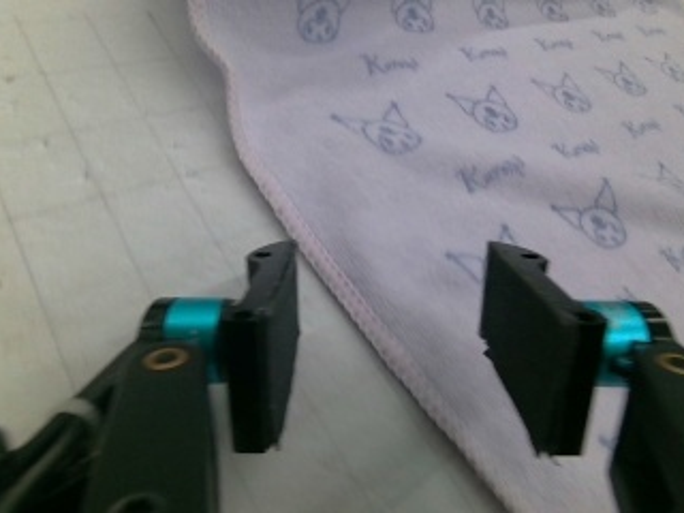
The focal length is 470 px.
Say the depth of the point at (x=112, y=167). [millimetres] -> 122 mm.
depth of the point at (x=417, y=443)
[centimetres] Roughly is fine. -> 10 cm.
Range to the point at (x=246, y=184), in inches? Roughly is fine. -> 5 in.
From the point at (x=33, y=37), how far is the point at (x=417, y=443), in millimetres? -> 158 mm.
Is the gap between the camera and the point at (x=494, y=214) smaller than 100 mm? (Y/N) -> N.
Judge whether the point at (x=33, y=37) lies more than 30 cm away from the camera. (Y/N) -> N.
